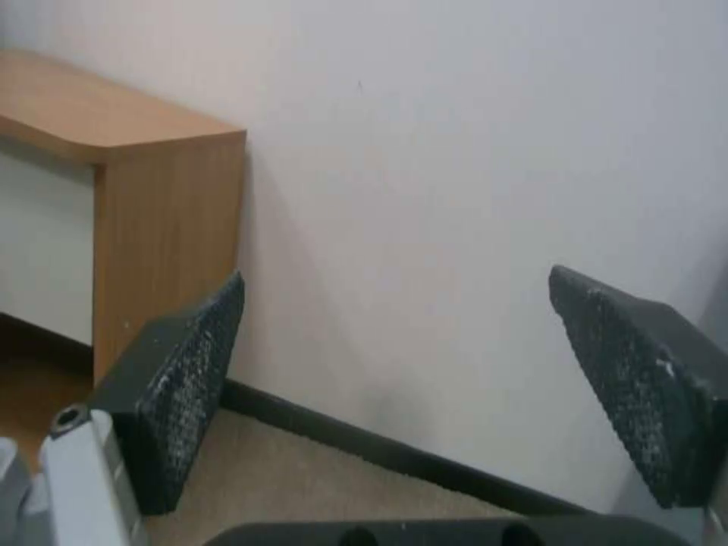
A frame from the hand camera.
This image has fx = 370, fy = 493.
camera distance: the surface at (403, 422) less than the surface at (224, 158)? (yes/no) no
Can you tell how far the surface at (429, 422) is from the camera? 73.4 cm
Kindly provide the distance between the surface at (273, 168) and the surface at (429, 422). 47.2 cm
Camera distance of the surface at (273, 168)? 62.2 cm
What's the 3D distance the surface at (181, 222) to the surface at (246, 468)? 39.6 cm
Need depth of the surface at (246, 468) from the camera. 70.5 cm
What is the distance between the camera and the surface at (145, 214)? 41.8 cm
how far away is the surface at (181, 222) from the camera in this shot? 49.4 cm
